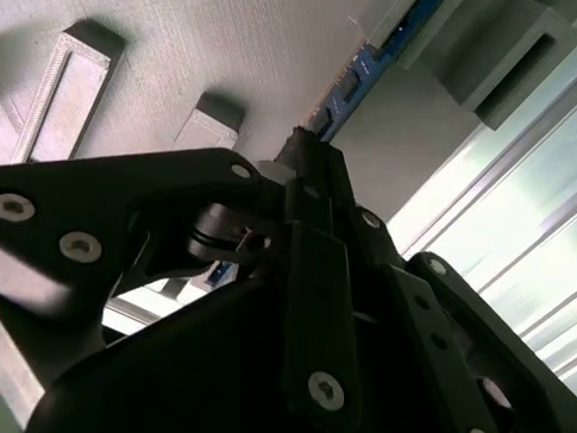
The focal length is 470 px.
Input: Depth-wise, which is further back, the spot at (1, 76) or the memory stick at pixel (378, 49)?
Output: The spot at (1, 76).
